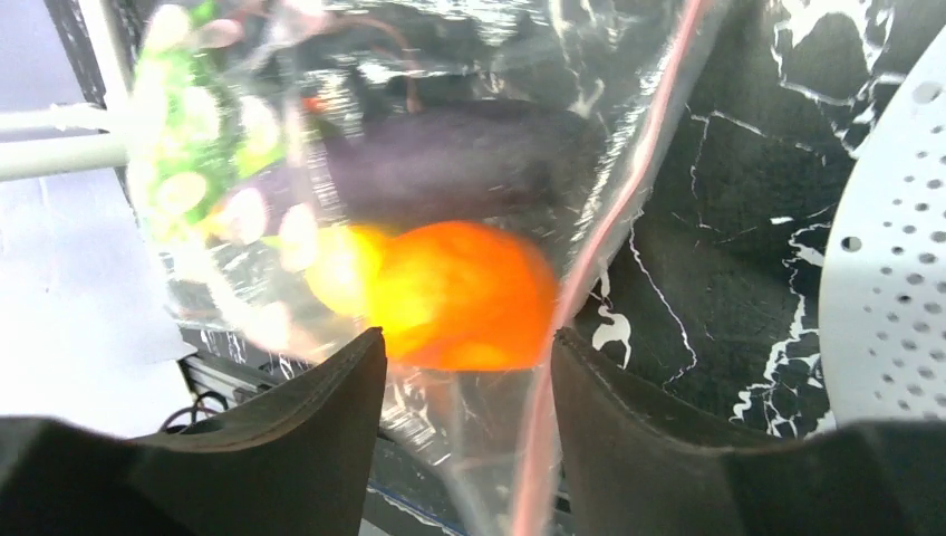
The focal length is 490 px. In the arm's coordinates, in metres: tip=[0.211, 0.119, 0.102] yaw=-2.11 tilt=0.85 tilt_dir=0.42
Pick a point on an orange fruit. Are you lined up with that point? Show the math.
Orange fruit: pixel (464, 287)
Where the gripper would land, going straight down: (613, 251)
Offset right in the image ≈ -0.027 m
Offset up in the image ≈ -0.002 m
Image right, in the arm's axes = (cos(yaw), sin(yaw)) = (cos(-2.11), sin(-2.11)) = (-0.513, -0.858)
Image up, in the arm's axes = (-sin(yaw), cos(yaw)) = (0.858, -0.513)
Move = offset right × image right + offset up × image up = -0.027 × (-0.513, -0.858) + (-0.002) × (0.858, -0.513) = (0.012, 0.024) m
New position = tip + move = (0.211, 0.119) + (0.012, 0.024) = (0.223, 0.143) m
Length of the move = √(0.012² + 0.024²) = 0.027 m
Lined up (within 0.02 m)? 0.027 ≥ 0.02, so no
